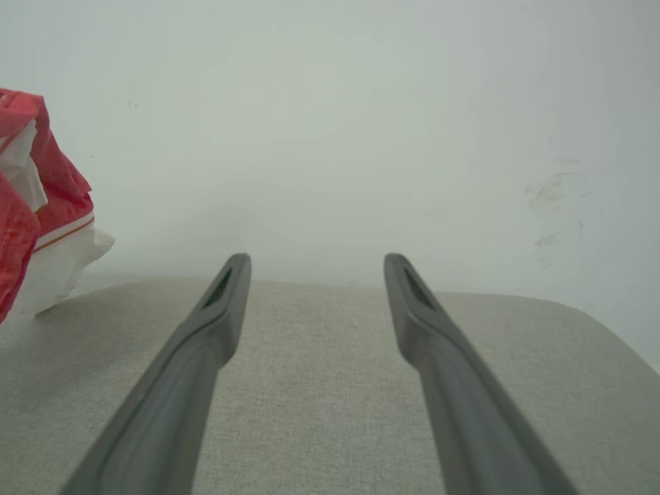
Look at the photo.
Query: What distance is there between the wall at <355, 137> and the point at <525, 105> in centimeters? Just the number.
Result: 27.7
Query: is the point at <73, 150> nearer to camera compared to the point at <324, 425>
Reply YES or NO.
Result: NO
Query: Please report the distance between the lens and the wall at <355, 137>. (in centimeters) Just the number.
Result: 58.0
